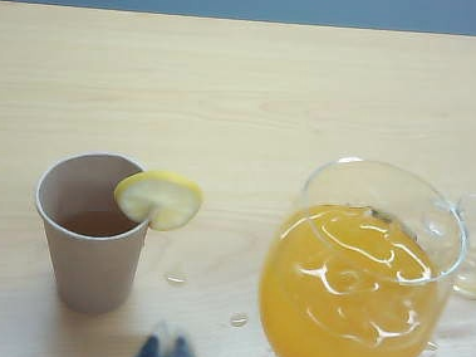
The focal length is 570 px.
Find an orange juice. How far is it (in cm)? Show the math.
Position in the image: (352, 299)
Edges: (266, 258), (428, 339)
Apparent size = sqrt((428 - 266)^2 + (339 - 258)^2) = 181 px
Physical size ≈ 7.7 cm
Depth = focal length * physical size / apparent size = 570 * 7.7 / 181 = 24.2 cm
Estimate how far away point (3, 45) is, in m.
0.62
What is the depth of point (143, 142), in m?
0.54
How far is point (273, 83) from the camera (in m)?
0.65
